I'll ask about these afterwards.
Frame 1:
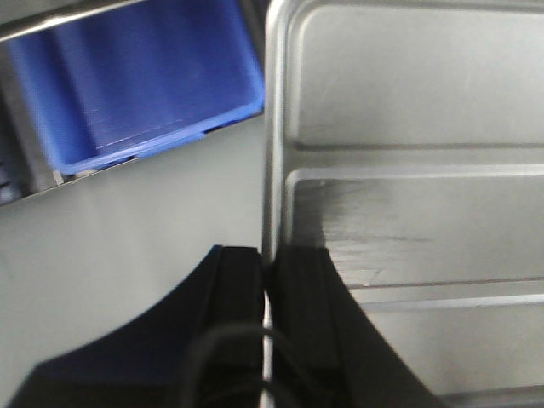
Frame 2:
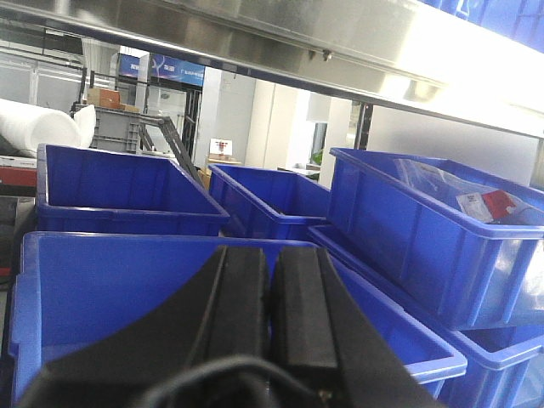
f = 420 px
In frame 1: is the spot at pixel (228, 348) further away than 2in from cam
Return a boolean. true
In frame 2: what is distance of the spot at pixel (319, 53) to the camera 16.2in
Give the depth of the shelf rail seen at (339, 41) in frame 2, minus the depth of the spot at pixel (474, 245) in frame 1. 9.8in
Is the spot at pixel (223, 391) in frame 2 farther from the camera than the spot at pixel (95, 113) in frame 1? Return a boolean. false
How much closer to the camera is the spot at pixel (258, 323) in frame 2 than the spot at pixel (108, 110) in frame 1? 27.0in
